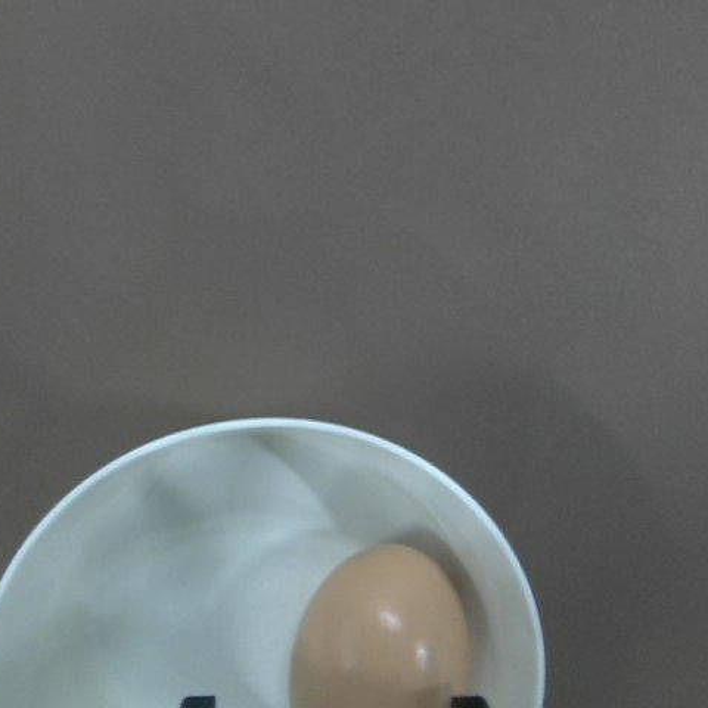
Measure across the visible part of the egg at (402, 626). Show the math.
Actual size ≈ 3.9 cm
Opposite edges: (300, 626), (466, 626)
Size in the image = 466 − 300 = 166 px
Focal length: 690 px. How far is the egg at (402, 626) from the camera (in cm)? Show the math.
Distance from the camera = focal length × actual size ÷ size in the image = 690 × 3.9 ÷ 166 = 16.2 cm
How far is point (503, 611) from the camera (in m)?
0.157
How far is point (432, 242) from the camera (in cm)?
18.4
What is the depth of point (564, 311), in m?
0.189
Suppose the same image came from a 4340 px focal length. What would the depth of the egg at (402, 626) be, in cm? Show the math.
Distance from the camera = focal length × actual size ÷ size in the image = 4340 × 3.9 ÷ 166 = 102.0 cm
